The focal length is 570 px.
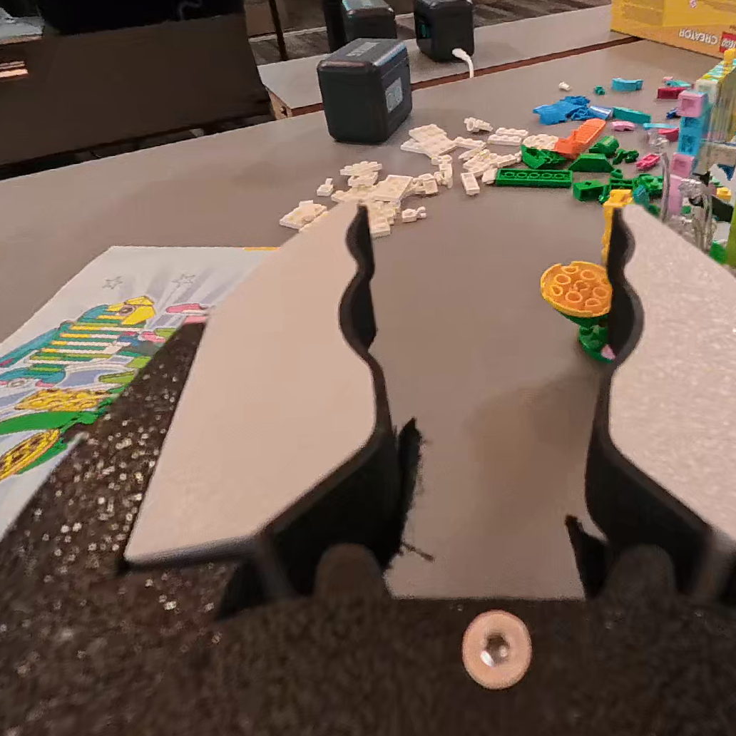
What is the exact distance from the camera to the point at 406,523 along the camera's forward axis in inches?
7.64

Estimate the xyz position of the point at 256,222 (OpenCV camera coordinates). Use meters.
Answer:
(-0.063, -0.089, 0.349)

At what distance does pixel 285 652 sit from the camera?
5.8cm

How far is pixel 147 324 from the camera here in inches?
11.43

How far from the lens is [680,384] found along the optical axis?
0.247ft

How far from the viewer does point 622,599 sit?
5.8cm

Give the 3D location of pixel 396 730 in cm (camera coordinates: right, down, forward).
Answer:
(0.3, 2.7, 5.2)

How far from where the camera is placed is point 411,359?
0.804 feet

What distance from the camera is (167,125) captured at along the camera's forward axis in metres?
0.534

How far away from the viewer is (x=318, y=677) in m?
0.056

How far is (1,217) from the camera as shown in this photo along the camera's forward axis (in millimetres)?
395
